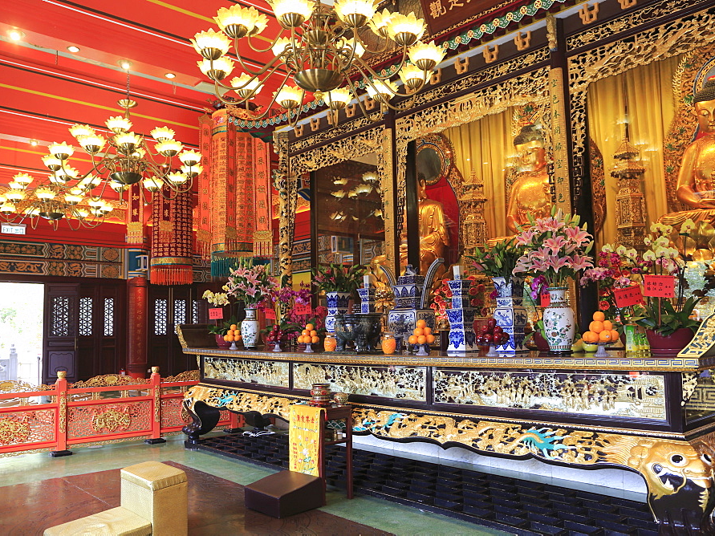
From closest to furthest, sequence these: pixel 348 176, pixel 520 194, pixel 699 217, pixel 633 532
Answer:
pixel 633 532 < pixel 699 217 < pixel 520 194 < pixel 348 176

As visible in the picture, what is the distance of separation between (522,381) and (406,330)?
45.9 inches

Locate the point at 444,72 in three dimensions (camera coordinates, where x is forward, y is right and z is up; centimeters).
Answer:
(497, 75, 168)

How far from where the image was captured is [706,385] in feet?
9.53

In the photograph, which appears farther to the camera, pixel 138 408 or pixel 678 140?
pixel 138 408

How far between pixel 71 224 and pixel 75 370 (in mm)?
2925

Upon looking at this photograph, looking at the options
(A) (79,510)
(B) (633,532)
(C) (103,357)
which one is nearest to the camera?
(B) (633,532)

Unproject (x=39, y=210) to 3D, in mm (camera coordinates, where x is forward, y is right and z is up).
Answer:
(8264, -4608, 832)

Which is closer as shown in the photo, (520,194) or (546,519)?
(546,519)

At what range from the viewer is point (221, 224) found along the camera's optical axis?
654cm

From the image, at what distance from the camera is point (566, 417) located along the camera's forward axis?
9.43ft

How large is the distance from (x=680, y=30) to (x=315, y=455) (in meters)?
3.52

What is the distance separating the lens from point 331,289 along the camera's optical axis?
4743 mm

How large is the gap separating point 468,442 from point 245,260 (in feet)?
12.9

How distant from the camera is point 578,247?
3.12 metres

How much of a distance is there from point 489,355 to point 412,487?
3.55 ft

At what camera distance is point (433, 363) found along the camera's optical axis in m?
3.43

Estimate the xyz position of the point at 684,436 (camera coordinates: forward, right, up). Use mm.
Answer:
(2482, 1398, -721)

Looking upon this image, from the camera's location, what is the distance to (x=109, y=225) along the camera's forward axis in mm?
11795

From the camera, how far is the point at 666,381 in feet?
8.39

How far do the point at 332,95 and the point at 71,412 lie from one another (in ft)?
13.2

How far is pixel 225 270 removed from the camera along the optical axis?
677cm

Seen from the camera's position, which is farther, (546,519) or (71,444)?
(71,444)
